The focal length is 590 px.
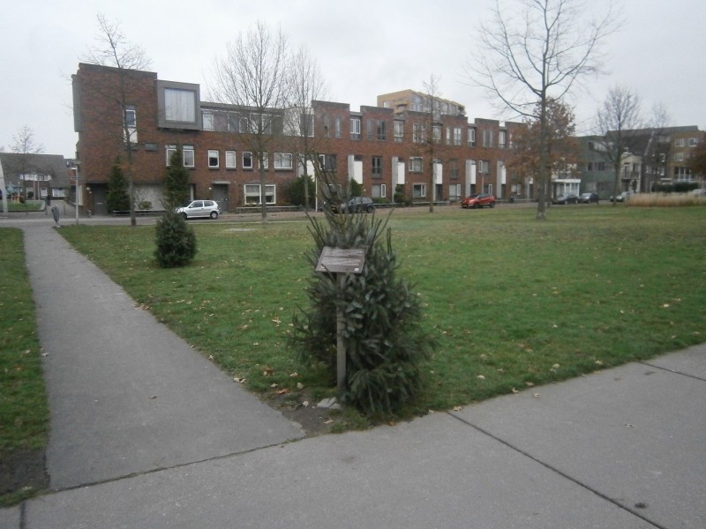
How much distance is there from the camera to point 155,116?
48.9 meters

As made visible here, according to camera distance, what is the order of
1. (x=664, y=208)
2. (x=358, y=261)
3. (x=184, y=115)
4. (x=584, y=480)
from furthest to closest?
(x=184, y=115) > (x=664, y=208) > (x=358, y=261) > (x=584, y=480)

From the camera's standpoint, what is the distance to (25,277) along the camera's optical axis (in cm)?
1222

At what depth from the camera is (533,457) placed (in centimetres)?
418

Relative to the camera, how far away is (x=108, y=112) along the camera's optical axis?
3591cm

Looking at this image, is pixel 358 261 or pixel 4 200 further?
pixel 4 200

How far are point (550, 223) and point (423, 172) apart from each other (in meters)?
43.1

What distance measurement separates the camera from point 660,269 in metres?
12.4

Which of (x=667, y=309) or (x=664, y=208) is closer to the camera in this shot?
(x=667, y=309)

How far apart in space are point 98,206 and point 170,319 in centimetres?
4560

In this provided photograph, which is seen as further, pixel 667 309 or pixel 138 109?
pixel 138 109

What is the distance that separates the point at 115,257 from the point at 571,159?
5502 cm

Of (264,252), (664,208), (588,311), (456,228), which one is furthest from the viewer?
(664,208)

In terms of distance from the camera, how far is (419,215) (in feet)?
140

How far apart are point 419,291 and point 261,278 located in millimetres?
3467

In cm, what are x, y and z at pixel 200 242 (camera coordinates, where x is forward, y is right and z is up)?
(2097, -544, 80)

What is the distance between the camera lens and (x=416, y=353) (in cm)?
505

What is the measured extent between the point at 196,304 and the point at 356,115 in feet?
190

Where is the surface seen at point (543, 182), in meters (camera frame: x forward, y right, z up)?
(34.78, 11.26, 4.83)

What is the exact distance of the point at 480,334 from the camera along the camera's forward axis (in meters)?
7.39

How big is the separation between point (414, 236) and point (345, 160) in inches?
1700

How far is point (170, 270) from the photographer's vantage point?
13.2 metres

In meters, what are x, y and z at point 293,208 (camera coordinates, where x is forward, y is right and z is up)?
(56.72, -5.75, 5.41)
